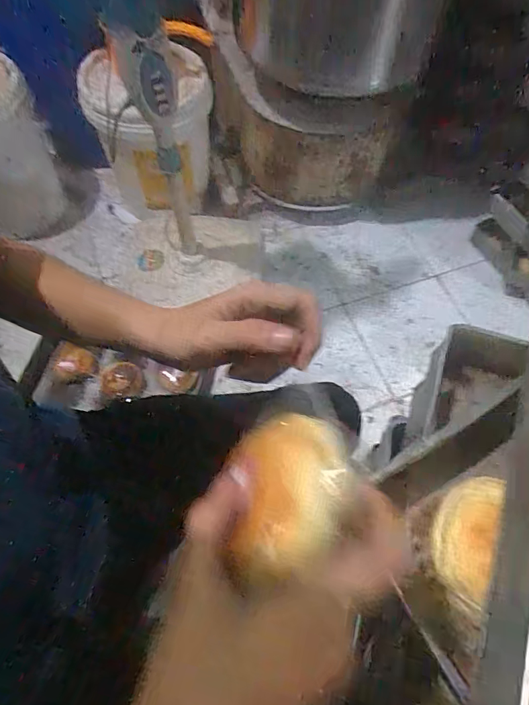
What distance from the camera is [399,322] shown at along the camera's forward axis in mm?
1184

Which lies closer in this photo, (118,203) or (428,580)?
(428,580)

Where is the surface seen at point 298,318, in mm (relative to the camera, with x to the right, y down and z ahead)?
(21, -21, 280)

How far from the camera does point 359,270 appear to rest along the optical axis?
49.31 inches

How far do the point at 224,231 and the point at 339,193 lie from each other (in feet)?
1.079

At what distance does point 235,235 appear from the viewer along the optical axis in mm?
1174

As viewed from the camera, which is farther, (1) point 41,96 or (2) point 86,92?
(1) point 41,96

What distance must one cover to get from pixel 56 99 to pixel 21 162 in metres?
0.241

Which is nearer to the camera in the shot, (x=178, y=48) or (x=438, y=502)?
(x=438, y=502)

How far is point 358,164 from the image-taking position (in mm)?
1137

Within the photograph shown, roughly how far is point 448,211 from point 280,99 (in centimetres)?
53.3

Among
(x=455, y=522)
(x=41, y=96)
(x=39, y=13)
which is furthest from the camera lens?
(x=41, y=96)

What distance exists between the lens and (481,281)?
1239 mm

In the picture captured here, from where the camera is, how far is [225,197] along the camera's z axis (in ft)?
4.041

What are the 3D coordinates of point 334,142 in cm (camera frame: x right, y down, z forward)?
(16.9, -50.6, 107.4)

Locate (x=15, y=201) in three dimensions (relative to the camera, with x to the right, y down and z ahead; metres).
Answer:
(-0.572, -0.346, 1.021)

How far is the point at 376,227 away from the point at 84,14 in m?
0.825

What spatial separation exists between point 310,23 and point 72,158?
766mm

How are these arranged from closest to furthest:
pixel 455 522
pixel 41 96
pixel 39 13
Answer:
pixel 455 522 < pixel 39 13 < pixel 41 96

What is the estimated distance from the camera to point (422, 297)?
4.025 feet

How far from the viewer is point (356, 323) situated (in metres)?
1.196

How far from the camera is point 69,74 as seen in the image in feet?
3.390

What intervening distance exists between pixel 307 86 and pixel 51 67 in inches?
23.76
